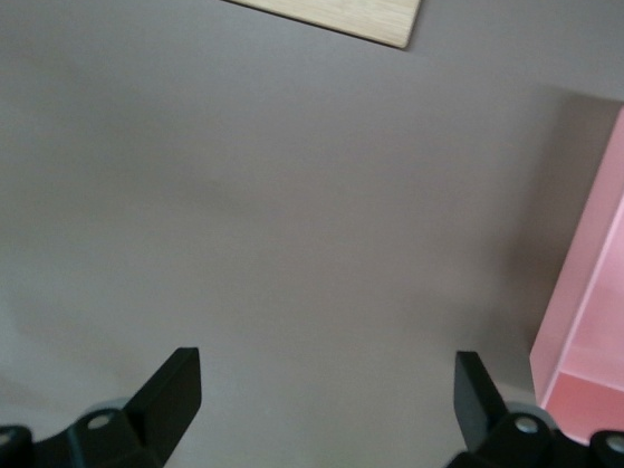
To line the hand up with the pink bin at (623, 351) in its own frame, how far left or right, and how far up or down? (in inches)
It's 11.9 in right and 5.5 in down in the gripper's frame.
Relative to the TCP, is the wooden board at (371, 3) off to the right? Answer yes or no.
yes
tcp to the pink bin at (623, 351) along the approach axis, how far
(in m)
0.288 m from the fingertips.
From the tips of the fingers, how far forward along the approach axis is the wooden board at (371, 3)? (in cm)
I'd say 30.5 cm.
